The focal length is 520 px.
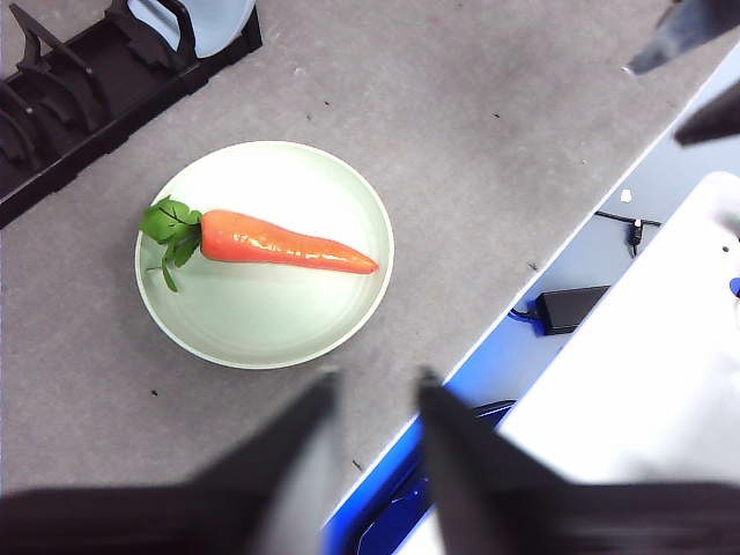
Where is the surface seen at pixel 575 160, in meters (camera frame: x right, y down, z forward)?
(0.184, -0.111, 0.493)

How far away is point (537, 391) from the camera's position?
1.296 ft

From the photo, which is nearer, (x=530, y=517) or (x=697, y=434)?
(x=530, y=517)

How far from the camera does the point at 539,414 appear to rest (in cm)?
38.6

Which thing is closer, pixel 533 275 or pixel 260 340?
pixel 260 340

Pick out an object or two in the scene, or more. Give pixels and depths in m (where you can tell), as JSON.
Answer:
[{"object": "carrot", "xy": [285, 242], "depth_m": 0.418}, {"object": "black adapter", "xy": [565, 305]}, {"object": "rack", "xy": [81, 81]}, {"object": "plate", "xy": [266, 312], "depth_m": 0.415}]

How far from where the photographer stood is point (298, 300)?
0.421 meters

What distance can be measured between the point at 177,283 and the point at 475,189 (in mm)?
268

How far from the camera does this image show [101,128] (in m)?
0.454

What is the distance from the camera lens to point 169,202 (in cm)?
41.5

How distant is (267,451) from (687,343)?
1.358 feet

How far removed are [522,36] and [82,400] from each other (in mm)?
525

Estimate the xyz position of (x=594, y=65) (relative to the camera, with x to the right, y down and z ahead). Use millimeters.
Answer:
(221, -218, 540)

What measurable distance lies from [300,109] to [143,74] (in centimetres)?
14.7

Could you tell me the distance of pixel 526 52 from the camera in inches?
21.30

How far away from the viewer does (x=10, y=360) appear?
39.2 cm

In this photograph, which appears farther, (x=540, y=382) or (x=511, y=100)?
(x=511, y=100)

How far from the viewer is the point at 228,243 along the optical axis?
0.408 m
